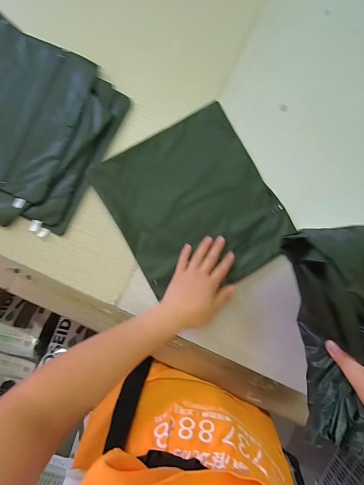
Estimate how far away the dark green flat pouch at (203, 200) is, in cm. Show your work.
Endpoints: (152, 135), (235, 283)
True span ≈ 29.7 cm
Span in pixels = √((235 - 152)² + (283 - 135)²) = 170 px
Focal length ≈ 280 px
Distance = focal length × true span / span in pixels = 280 × 29.7 / 170 = 48.9 cm
